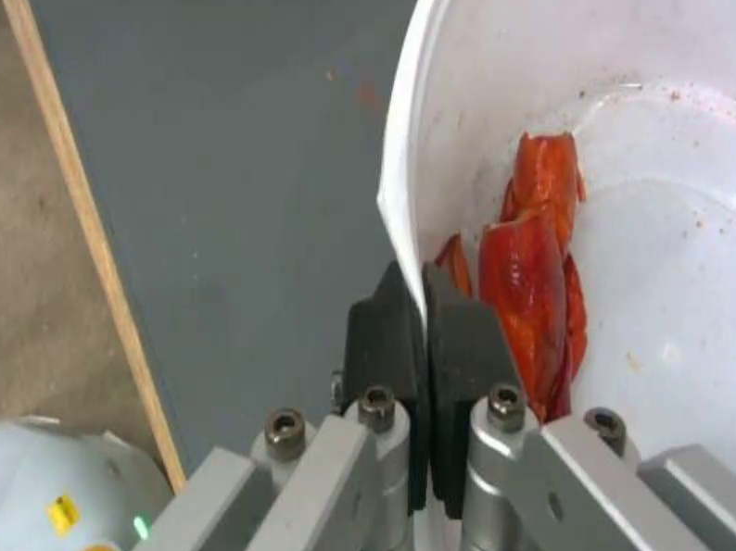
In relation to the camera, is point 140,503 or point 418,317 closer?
point 418,317

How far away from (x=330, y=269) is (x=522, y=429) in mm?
116

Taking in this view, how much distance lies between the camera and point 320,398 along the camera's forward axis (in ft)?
0.590

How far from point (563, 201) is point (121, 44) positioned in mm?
203

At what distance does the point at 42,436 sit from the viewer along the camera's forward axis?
0.649 metres

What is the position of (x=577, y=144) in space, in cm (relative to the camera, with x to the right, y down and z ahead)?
(8.8, -4.2, 18.8)

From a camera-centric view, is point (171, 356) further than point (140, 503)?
No

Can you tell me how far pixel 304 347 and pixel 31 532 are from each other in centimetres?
58.9

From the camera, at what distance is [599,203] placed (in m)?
0.187

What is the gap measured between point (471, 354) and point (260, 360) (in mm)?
106

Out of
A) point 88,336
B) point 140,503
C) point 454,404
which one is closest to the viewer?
point 454,404

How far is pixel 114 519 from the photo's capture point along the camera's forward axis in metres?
0.613

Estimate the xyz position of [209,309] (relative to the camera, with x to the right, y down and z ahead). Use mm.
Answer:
(-66, 11, 188)

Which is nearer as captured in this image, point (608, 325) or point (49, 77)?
point (608, 325)

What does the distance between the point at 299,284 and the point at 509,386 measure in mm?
114

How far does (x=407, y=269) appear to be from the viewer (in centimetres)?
12.2

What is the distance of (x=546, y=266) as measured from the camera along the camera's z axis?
0.150 m

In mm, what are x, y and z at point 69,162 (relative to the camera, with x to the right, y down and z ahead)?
(-135, -38, 205)

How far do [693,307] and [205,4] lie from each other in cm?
23.8

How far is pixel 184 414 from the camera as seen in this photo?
18.0 centimetres

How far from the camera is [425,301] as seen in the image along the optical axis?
121 mm

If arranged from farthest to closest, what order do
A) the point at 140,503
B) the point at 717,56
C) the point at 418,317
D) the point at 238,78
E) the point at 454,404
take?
the point at 140,503 > the point at 238,78 > the point at 717,56 > the point at 418,317 > the point at 454,404

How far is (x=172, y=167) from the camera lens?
0.658ft
